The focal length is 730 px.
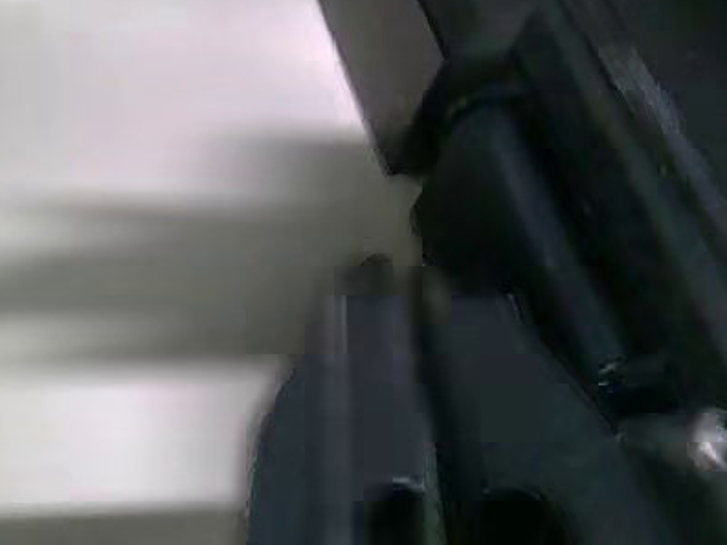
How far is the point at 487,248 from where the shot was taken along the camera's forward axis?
92 millimetres

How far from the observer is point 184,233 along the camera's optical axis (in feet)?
0.337

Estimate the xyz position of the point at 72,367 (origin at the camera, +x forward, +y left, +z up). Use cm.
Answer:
(9.0, 3.7, -1.2)

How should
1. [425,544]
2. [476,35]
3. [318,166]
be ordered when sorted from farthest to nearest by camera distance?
1. [318,166]
2. [476,35]
3. [425,544]

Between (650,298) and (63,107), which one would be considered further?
(63,107)

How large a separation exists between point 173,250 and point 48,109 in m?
0.031

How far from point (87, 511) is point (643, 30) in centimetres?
8.6

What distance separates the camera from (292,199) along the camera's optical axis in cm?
11.1

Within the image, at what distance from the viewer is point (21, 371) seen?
8.8 cm

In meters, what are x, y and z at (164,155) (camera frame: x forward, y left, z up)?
(0.108, 0.030, 0.018)

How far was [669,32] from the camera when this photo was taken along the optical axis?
3.44 inches

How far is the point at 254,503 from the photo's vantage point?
0.061 meters

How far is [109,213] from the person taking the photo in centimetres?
10.1

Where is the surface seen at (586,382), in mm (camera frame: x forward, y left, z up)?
(76, -22, -11)

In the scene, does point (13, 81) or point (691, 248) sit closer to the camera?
point (691, 248)

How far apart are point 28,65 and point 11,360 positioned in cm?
4.9

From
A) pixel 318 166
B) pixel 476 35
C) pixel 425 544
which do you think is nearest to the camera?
pixel 425 544

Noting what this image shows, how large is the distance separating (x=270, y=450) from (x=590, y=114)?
0.050 metres

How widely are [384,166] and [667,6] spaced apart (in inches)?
1.68

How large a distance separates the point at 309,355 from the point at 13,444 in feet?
0.132

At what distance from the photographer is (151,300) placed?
0.317ft

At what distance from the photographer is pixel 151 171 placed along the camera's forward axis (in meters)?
0.106

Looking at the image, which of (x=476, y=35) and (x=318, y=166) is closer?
(x=476, y=35)
